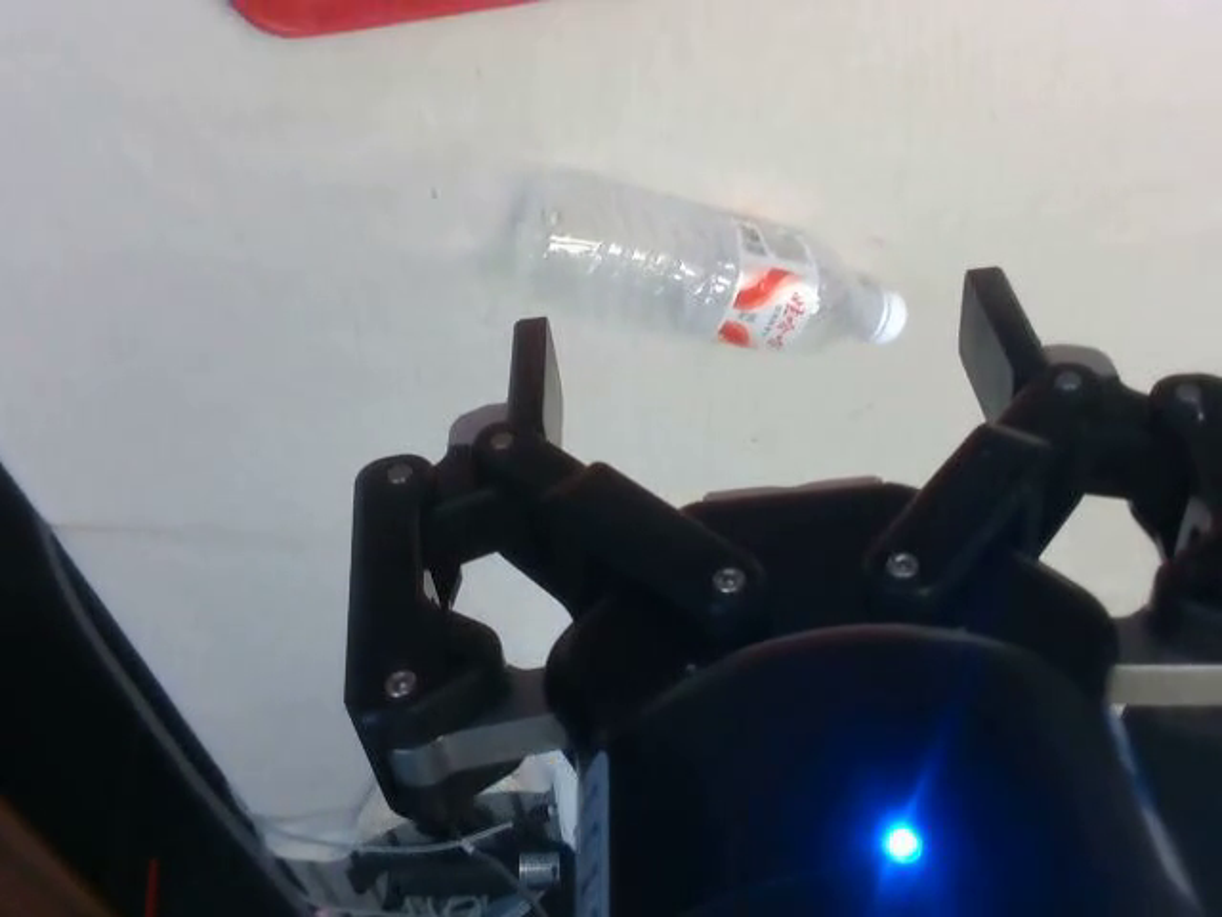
- For a person standing where the camera is and facing the same way, which hand, right or left, is nearer to the white cap seen at (x=892, y=319)?
- right
- If this photo were rotated 360 degrees, which side would the white cap seen at (x=892, y=319) be on, left or right?
- right
